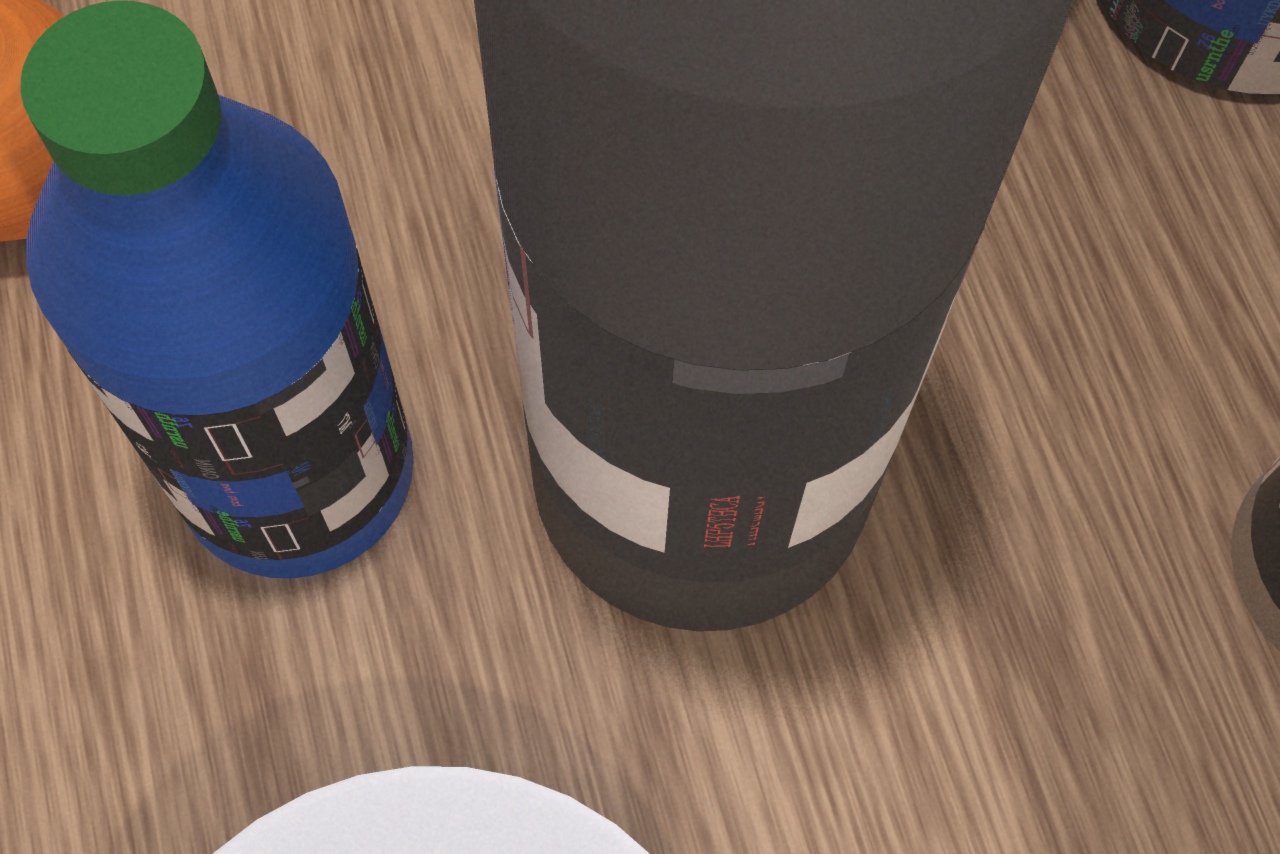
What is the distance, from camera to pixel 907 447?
0.446 meters

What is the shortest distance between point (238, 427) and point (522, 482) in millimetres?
111

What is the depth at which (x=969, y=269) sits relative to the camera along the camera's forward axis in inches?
18.37

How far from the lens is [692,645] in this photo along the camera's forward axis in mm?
425

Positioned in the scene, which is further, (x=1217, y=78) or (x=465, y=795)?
(x=1217, y=78)

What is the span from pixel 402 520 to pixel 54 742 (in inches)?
3.89

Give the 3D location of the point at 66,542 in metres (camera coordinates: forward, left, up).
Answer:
(0.433, 0.145, -0.029)

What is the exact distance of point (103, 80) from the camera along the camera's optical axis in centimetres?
28.1

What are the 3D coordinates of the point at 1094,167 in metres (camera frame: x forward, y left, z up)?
(0.480, -0.127, 0.073)

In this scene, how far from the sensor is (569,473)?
365 millimetres

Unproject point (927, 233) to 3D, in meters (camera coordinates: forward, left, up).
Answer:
(0.256, -0.043, 0.029)

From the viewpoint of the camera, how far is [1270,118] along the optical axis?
487 millimetres

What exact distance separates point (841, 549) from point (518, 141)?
0.595 feet

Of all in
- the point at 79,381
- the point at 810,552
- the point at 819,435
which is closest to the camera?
the point at 819,435

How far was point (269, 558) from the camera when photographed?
0.415m

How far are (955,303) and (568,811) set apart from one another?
173 millimetres

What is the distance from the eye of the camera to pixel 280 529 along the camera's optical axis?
39.7 cm

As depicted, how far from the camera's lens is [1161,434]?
448 mm

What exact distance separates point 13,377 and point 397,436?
0.374 feet

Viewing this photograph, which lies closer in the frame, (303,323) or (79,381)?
(303,323)

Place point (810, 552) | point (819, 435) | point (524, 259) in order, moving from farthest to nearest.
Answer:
1. point (810, 552)
2. point (819, 435)
3. point (524, 259)

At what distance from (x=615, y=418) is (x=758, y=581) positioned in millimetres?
90

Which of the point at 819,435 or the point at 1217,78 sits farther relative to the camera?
the point at 1217,78
